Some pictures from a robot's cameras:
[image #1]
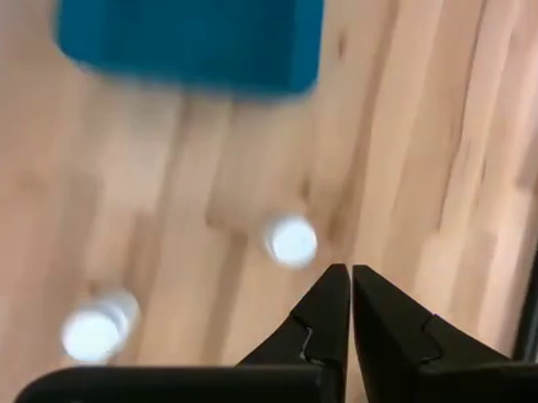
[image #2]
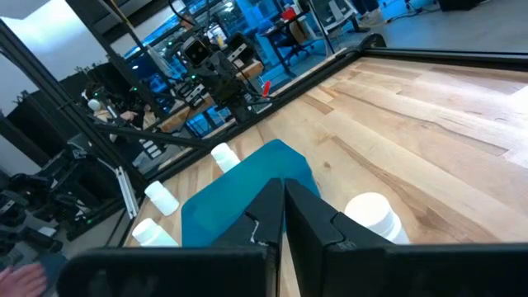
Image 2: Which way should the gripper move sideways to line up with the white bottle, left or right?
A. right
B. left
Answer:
A
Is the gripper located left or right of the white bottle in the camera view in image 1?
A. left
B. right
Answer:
B
